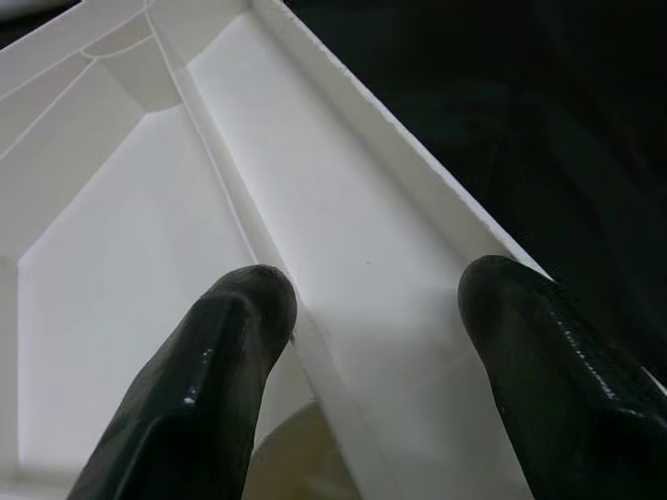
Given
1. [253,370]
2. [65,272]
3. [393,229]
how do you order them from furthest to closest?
1. [65,272]
2. [393,229]
3. [253,370]

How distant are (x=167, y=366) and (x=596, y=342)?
0.207ft

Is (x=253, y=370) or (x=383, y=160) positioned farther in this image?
(x=383, y=160)

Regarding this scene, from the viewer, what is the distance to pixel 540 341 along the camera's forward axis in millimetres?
67

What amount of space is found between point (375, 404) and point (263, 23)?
18.8 centimetres

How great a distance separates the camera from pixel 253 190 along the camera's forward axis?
16.3cm

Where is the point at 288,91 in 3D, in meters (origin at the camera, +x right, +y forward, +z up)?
(-0.022, 0.183, 0.068)

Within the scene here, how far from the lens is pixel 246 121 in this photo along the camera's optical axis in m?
0.183

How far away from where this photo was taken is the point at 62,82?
0.198m

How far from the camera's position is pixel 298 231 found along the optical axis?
147 mm

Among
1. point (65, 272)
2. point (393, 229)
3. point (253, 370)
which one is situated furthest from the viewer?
point (65, 272)

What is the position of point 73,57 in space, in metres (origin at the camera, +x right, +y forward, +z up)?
(-0.125, 0.200, 0.090)

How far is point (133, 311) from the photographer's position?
0.512 ft

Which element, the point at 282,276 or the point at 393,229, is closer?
the point at 282,276

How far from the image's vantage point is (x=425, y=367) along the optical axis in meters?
0.110

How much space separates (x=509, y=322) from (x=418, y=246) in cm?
5.2

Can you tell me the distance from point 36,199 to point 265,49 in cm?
12.9

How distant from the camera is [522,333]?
0.072 m

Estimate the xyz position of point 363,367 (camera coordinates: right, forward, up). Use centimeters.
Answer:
(0.7, 11.5, -3.2)

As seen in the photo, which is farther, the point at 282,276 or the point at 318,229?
the point at 318,229

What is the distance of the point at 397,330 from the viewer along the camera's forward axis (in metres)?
0.118

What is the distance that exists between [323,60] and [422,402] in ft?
0.420

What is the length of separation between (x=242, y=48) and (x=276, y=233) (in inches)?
4.53
